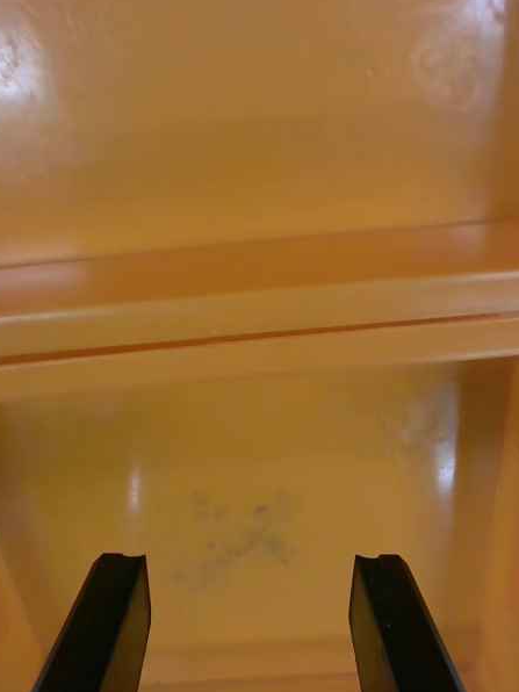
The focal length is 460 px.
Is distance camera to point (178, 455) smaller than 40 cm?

yes

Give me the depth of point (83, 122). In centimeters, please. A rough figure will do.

18 cm.

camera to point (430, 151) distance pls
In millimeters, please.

Around 192 mm.

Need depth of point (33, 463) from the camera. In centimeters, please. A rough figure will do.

Somewhere near 25 cm.

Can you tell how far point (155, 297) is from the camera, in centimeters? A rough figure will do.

15 cm, roughly.

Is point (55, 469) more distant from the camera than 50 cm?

no

